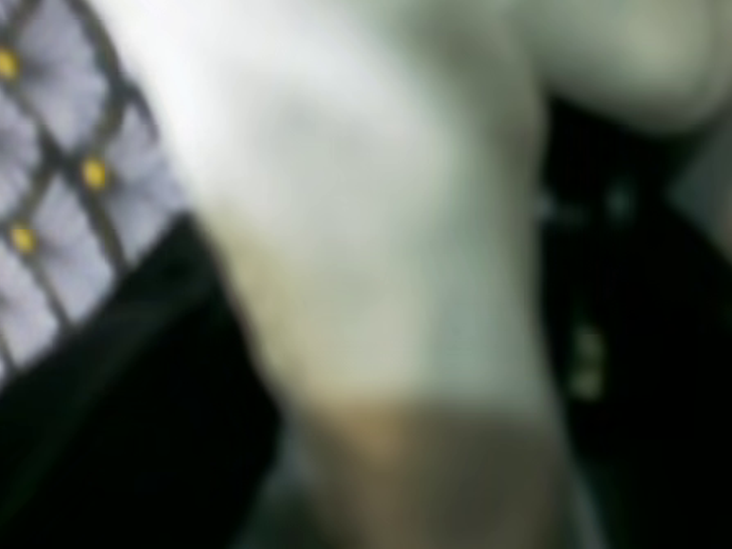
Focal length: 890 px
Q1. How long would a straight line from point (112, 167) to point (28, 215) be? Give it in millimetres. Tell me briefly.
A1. Taking depth into account, point (112, 167) and point (28, 215) are 22 millimetres apart.

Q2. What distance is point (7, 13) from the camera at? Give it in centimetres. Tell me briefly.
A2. The distance from the camera to point (7, 13) is 12.8 centimetres.

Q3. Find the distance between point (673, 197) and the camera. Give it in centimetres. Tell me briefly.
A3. Along the camera's viewing axis, point (673, 197) is 8.7 centimetres out.

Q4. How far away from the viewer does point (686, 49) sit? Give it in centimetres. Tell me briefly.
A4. From where the picture was taken, point (686, 49) is about 7.9 centimetres away.

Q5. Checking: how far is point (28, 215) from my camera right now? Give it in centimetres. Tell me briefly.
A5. The estimated depth of point (28, 215) from the camera is 14.5 centimetres.

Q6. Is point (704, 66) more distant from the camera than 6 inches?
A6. No.

